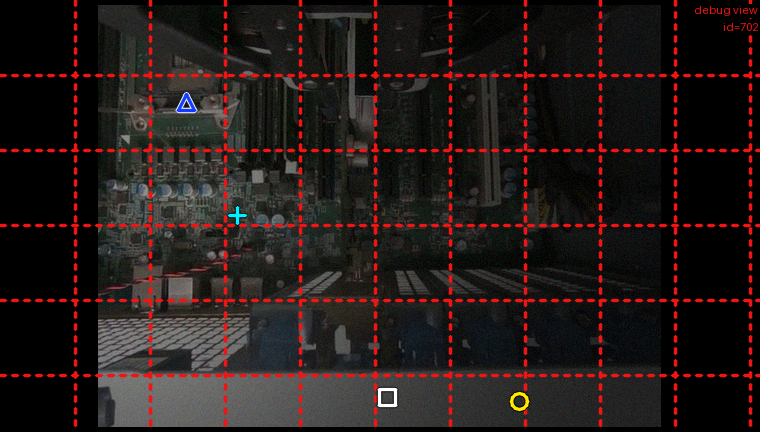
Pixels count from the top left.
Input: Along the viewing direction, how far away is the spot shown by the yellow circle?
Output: 6.8 centimetres.
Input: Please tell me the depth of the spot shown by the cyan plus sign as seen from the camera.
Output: 22.2 centimetres.
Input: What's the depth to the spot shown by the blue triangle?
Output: 22.6 centimetres.
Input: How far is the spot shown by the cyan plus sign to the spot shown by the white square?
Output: 18.3 centimetres.
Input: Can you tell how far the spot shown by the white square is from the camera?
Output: 6.8 centimetres.
